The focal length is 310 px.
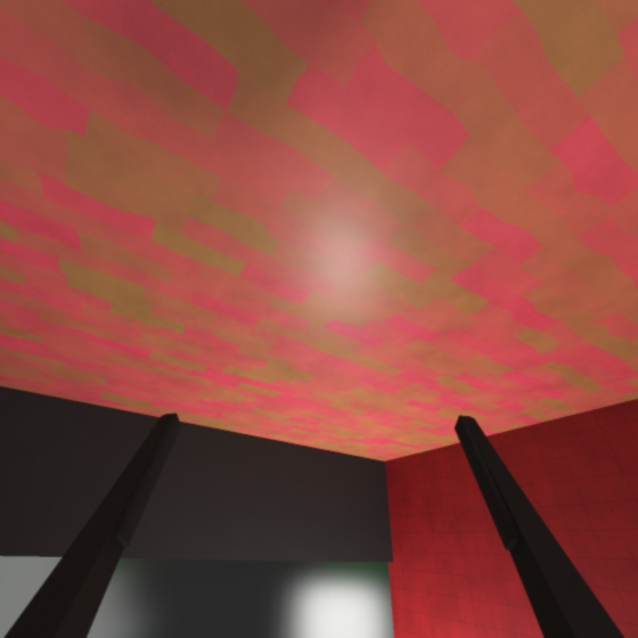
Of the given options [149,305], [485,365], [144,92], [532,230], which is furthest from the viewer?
[485,365]

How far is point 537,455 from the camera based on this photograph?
0.62 m

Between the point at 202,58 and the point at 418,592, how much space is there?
99.7cm

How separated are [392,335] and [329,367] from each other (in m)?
0.12

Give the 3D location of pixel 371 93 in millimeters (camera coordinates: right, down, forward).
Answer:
(31, -133, 185)

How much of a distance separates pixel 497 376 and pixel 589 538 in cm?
32.8

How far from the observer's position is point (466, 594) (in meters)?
0.64

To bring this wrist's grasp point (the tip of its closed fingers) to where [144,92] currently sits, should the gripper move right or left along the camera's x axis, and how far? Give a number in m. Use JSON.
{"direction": "left", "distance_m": 0.104}

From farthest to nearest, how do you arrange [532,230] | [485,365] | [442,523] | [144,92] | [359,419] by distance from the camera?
[442,523]
[359,419]
[485,365]
[532,230]
[144,92]

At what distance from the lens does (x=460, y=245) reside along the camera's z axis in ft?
0.90

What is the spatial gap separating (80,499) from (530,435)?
0.86 meters

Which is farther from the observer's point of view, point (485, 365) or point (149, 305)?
point (485, 365)

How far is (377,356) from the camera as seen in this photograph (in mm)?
434

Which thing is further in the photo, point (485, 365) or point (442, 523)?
point (442, 523)

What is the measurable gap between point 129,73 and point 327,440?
2.495 feet

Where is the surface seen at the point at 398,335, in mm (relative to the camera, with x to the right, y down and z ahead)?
(99, 21, 391)

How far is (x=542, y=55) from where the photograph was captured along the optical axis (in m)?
0.17

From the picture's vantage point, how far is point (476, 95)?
0.18 metres

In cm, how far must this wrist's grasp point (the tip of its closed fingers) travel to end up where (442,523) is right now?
81.6

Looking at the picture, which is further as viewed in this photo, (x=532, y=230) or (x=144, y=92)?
(x=532, y=230)

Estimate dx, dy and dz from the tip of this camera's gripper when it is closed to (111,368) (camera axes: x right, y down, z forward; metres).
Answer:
(-0.326, 0.042, 0.381)

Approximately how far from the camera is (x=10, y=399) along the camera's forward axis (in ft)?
1.84

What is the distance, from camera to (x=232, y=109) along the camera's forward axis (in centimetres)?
19.4

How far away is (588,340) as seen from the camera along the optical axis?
15.23 inches

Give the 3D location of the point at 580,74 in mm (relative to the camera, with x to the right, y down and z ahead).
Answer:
(145, -136, 174)

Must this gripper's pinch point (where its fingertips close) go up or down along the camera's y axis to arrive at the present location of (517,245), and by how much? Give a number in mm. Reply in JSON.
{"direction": "up", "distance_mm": 100}

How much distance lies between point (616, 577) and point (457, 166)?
0.66 meters
